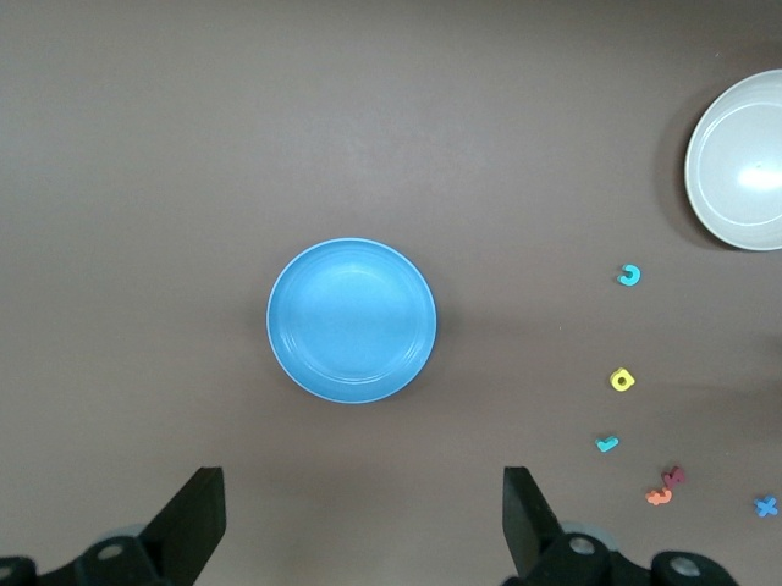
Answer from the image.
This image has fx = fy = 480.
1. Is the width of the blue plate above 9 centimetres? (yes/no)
Yes
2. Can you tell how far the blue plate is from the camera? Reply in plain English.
Maybe 57.2 centimetres.
